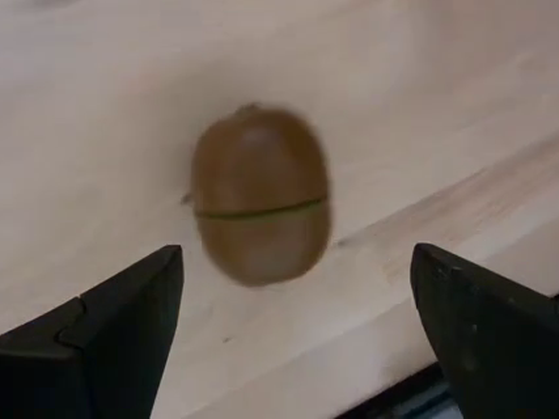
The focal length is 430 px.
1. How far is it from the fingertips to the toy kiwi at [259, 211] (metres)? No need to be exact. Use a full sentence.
The straight-line distance between the gripper tips and the toy kiwi at [259, 211] is 0.03 m.
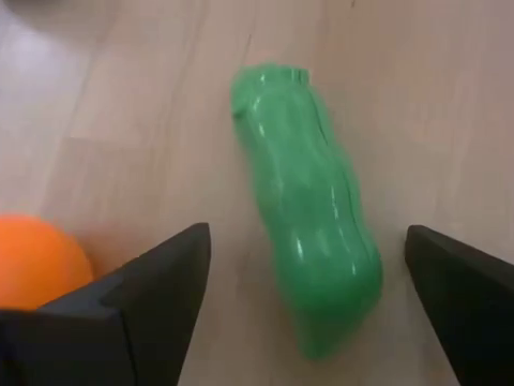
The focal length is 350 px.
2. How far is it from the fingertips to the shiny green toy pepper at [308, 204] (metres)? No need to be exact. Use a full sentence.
The straight-line distance between the gripper tips and the shiny green toy pepper at [308, 204] is 0.02 m.
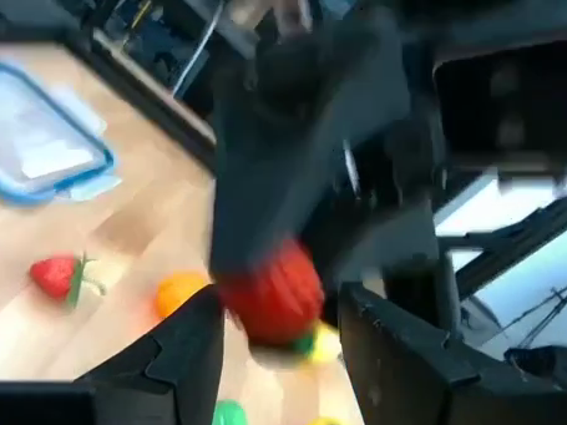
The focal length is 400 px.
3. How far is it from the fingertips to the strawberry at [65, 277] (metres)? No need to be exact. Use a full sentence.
The straight-line distance between the gripper tips and the strawberry at [65, 277] is 0.22 m.
